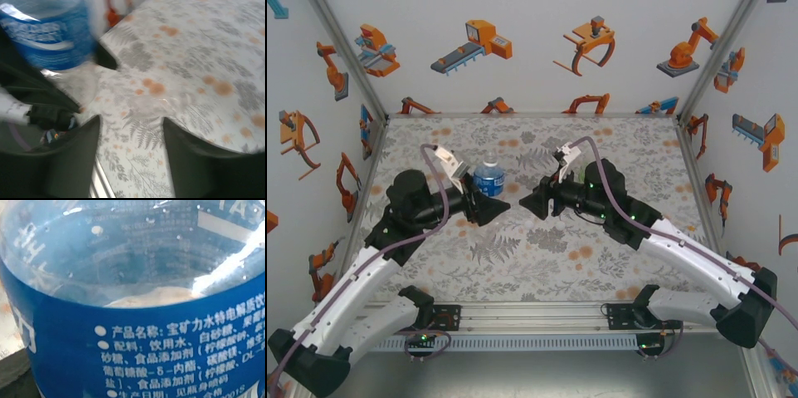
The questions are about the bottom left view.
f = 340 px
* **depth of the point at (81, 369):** 6.3 centimeters
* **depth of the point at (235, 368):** 6.3 centimeters
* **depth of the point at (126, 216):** 6.1 centimeters
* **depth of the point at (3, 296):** 45.6 centimeters
